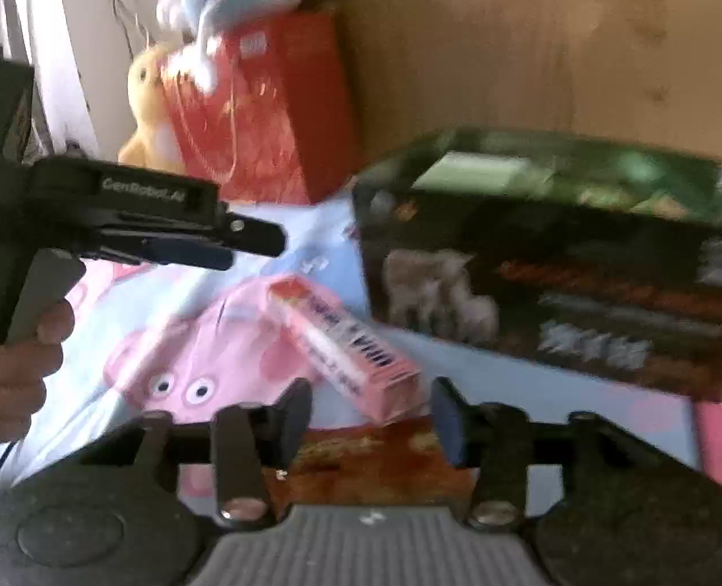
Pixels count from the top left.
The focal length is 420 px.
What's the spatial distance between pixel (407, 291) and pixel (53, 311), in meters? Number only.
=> 0.176
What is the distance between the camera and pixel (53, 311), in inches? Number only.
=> 6.4
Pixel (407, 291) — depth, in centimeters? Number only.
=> 21.2
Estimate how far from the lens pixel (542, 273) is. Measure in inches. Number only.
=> 6.3
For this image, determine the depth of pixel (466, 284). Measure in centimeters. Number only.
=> 18.7
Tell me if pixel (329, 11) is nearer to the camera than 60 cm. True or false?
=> True.
